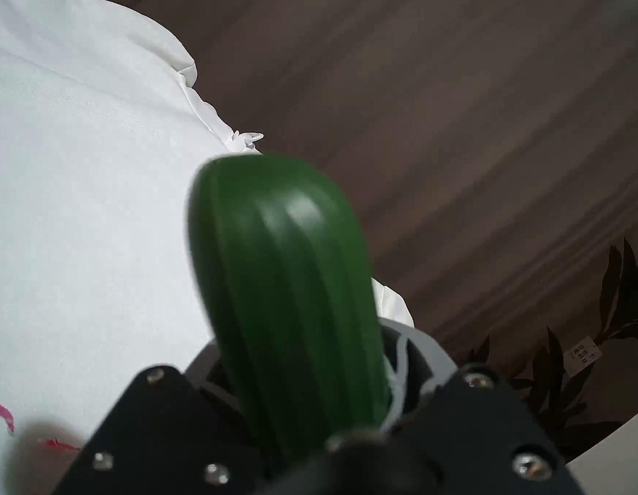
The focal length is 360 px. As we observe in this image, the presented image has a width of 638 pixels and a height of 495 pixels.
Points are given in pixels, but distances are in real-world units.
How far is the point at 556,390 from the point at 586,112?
88.2 centimetres

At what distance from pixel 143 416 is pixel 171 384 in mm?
11

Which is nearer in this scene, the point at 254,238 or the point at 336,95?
the point at 254,238

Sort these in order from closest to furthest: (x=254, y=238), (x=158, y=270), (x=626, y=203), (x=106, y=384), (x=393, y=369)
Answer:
(x=254, y=238), (x=393, y=369), (x=106, y=384), (x=158, y=270), (x=626, y=203)

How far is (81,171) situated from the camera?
16.9 centimetres

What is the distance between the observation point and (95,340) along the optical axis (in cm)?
12.8

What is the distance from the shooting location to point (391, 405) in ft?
0.28

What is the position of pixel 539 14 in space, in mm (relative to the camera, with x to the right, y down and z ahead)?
(645, -667, 863)

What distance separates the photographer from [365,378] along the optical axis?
7.8 cm

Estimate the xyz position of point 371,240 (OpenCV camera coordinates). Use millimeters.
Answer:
(171, -18, 1150)

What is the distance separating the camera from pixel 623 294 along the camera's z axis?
102.5 centimetres

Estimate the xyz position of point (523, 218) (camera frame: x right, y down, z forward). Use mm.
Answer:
(684, -87, 1124)

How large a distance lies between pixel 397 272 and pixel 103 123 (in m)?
1.08

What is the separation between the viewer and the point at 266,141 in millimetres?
1006

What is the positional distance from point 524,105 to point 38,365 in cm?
120.8

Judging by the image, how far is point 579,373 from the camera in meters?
1.03

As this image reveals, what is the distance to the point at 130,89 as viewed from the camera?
260 mm

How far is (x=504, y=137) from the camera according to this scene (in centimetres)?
100.6

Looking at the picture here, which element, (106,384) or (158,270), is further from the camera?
(158,270)

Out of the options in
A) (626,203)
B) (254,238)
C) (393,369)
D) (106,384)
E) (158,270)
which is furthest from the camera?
(626,203)

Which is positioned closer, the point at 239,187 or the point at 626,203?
the point at 239,187

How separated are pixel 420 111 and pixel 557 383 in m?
0.94

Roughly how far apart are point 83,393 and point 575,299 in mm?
1617
